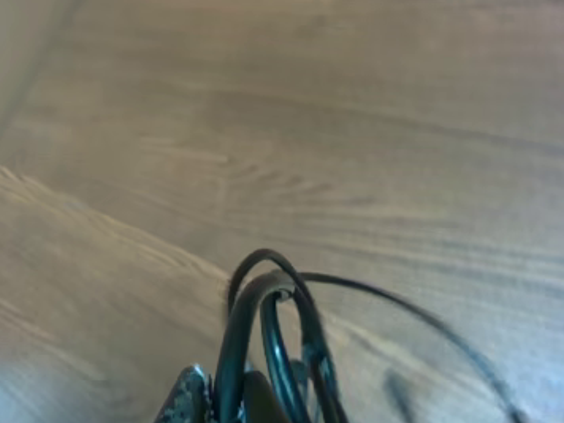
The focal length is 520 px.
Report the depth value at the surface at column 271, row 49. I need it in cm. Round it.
65 cm from the camera.
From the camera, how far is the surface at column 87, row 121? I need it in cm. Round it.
Somewhere near 74 cm.
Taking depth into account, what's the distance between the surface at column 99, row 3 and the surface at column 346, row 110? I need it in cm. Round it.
Around 54 cm, point to point.
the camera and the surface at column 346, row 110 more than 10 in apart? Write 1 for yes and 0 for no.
1
